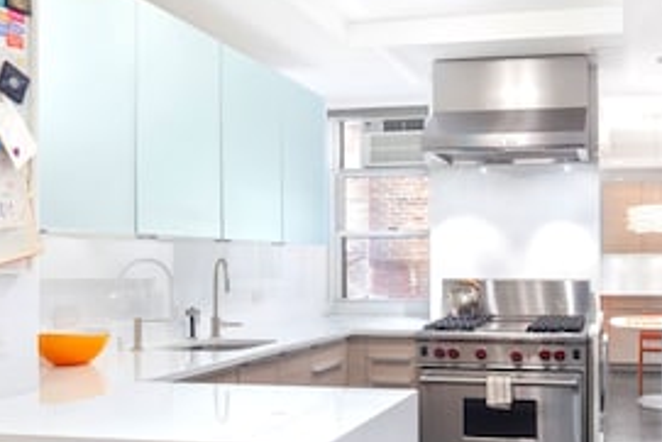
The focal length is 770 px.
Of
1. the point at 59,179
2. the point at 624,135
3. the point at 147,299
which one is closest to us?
the point at 59,179

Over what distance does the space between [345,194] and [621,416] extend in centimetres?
286

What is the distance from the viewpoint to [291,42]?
4369 millimetres

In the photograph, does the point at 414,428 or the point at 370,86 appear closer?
the point at 414,428

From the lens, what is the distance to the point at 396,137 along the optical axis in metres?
5.82

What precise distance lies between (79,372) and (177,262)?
4.45 feet

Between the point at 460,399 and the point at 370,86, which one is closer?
the point at 460,399

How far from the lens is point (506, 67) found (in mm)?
4476

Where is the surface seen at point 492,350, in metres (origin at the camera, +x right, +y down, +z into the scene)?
(0.90, 0.72, 4.16)

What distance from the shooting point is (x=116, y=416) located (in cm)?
193

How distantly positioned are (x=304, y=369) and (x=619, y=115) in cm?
359

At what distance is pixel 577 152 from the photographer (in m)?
4.45

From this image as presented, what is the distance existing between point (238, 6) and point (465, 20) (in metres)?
1.22

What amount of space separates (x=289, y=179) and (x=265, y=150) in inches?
13.2

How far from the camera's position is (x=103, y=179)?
2.80 metres

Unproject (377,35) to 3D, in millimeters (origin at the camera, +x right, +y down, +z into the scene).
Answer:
(285, -1031, 4380)

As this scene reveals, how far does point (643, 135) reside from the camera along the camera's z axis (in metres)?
7.17

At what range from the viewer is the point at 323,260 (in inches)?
231

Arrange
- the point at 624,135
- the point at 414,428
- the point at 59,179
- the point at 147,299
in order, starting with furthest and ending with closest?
1. the point at 624,135
2. the point at 147,299
3. the point at 59,179
4. the point at 414,428

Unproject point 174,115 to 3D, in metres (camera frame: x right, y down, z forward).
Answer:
(-0.58, -0.41, 3.23)

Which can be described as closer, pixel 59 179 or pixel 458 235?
pixel 59 179

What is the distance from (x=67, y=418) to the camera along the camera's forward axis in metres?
1.93

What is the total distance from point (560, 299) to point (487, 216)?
75 cm
